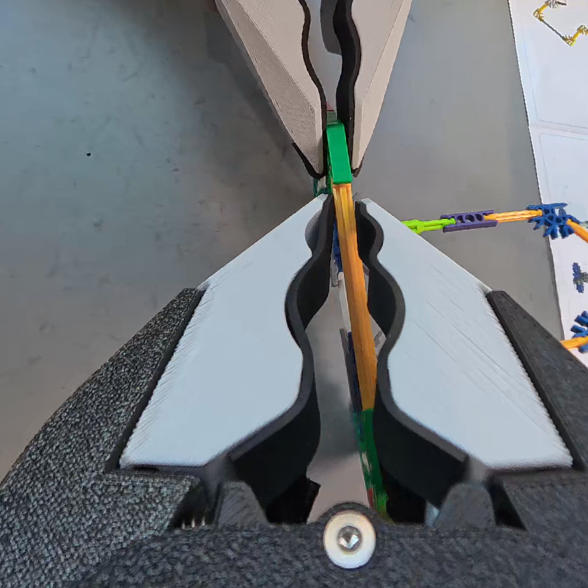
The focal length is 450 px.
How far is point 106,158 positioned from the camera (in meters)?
0.196

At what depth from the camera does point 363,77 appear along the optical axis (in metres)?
0.140

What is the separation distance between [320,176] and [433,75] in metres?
0.129

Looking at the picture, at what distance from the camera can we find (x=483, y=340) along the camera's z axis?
0.267 feet

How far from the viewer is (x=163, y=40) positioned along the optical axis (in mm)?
212

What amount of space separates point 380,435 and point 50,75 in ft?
0.677

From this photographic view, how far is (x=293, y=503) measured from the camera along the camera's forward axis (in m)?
0.179

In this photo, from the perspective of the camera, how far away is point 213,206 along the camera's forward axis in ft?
0.653

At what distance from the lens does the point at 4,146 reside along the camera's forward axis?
191mm

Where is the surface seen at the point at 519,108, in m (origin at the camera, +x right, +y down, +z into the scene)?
(0.133, -0.109, 0.238)

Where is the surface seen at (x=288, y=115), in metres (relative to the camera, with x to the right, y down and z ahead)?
(-0.001, -0.059, 0.144)

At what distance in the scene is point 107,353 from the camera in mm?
181

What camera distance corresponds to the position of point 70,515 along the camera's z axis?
0.065m

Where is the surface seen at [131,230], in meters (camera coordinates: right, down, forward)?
(-0.064, -0.027, 0.192)
